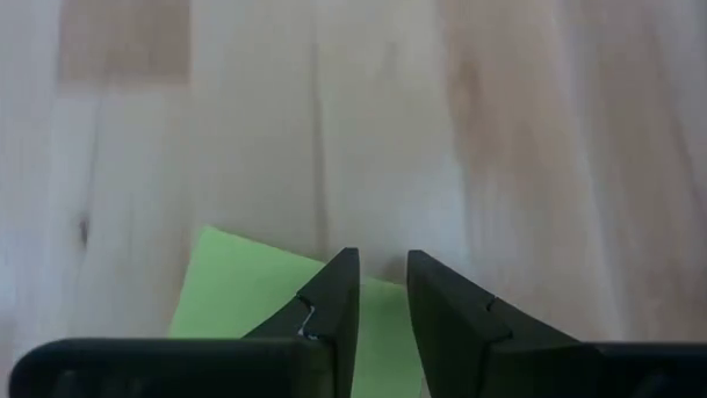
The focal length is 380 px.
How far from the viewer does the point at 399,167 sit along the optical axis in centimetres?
12.4

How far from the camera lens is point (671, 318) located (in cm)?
11.5

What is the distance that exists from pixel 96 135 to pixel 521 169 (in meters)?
0.142

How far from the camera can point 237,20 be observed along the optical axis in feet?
0.438

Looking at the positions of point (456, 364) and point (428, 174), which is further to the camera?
point (428, 174)

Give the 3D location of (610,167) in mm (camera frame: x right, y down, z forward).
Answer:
(85, -10, 125)

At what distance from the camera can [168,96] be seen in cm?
12.7

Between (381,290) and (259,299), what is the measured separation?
0.124ft

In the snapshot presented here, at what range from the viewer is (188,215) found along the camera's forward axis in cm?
12.0

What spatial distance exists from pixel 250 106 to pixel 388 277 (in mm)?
73

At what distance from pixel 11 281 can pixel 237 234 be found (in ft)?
0.232

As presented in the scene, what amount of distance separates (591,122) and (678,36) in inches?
1.89

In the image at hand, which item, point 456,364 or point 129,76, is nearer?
point 456,364

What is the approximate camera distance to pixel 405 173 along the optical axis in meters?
0.123

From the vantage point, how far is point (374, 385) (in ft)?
0.364

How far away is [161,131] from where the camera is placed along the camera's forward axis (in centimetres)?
12.5

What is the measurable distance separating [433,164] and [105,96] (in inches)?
4.47

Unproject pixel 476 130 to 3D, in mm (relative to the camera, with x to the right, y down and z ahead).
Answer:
(41, -23, 127)

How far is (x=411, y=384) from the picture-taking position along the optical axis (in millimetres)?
111

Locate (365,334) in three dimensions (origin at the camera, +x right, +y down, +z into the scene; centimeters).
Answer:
(0.3, 4.1, 11.3)

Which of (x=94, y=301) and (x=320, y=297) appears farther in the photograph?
(x=94, y=301)
